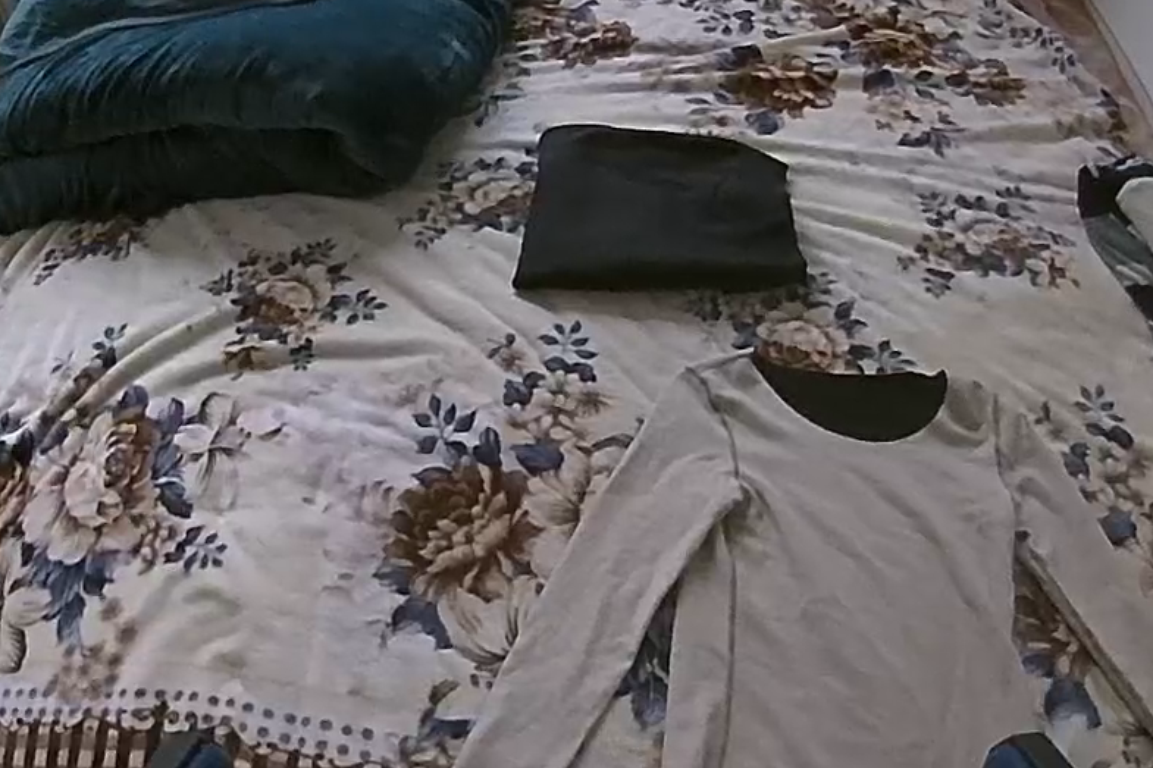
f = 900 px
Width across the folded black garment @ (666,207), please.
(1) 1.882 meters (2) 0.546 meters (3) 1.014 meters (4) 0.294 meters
(4) 0.294 meters
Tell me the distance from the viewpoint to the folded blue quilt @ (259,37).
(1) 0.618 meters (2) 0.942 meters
(2) 0.942 meters
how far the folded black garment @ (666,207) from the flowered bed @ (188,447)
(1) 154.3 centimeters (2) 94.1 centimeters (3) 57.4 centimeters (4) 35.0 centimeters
(3) 57.4 centimeters
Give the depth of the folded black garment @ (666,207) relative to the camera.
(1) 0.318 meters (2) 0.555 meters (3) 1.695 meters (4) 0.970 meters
(4) 0.970 meters
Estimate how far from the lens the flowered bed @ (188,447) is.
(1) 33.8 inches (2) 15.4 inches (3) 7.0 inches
(1) 33.8 inches
